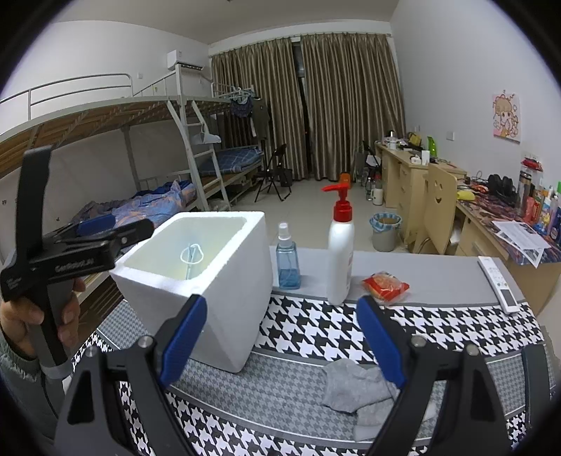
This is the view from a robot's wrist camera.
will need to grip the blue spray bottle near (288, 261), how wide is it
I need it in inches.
1.4 inches
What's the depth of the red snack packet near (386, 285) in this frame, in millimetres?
337 millimetres
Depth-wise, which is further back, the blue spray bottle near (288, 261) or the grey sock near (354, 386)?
the blue spray bottle
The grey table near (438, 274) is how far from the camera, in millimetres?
362 millimetres
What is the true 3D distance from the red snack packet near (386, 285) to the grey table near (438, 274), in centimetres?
15.4 centimetres
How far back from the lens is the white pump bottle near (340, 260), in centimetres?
29.9 centimetres
